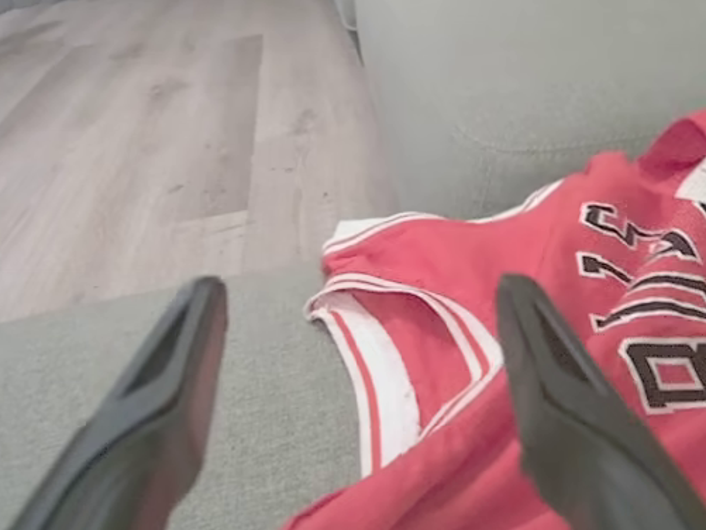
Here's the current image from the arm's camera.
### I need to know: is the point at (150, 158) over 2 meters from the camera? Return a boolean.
false

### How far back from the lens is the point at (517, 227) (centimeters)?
35.6 centimeters

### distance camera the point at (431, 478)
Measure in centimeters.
19.0 centimeters

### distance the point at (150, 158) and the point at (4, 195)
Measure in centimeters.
30.3 centimeters

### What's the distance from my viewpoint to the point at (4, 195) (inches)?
56.0 inches

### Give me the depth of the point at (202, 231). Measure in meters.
1.178 meters

